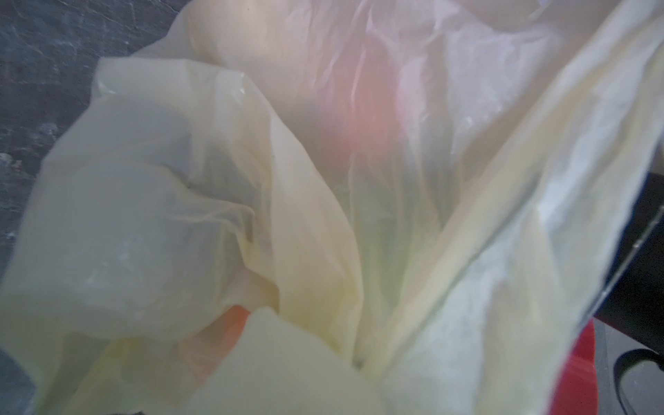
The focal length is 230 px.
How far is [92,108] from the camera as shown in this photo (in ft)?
0.423

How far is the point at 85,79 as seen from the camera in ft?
0.400

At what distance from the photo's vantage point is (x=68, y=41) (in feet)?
0.396

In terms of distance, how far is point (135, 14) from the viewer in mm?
137

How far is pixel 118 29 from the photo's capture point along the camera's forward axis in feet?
0.433

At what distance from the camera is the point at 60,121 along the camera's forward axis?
0.115 m
